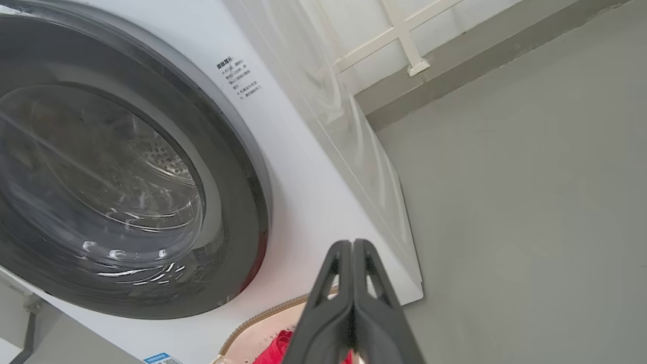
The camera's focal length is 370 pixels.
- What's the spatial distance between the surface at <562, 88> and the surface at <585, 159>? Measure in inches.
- 12.6 inches.
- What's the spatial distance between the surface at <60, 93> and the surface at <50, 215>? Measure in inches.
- 9.9 inches.
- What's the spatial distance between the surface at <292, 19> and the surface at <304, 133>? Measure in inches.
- 12.2 inches.
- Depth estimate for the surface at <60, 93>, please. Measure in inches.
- 18.7 inches.
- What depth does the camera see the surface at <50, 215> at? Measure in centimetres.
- 61.4 centimetres.
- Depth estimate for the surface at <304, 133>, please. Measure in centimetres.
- 48.3 centimetres.
